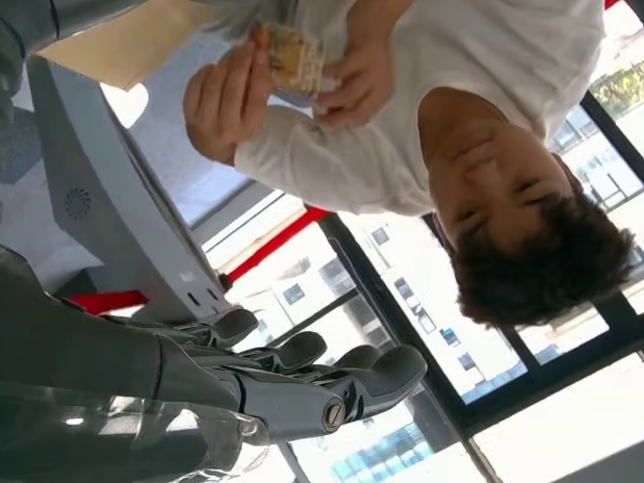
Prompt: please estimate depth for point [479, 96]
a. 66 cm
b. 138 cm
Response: a. 66 cm

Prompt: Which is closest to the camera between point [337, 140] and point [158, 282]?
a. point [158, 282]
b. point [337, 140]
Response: b. point [337, 140]

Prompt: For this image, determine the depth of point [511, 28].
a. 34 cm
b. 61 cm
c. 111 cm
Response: b. 61 cm

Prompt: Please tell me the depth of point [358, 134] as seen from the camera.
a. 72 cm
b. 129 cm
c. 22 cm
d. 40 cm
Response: a. 72 cm

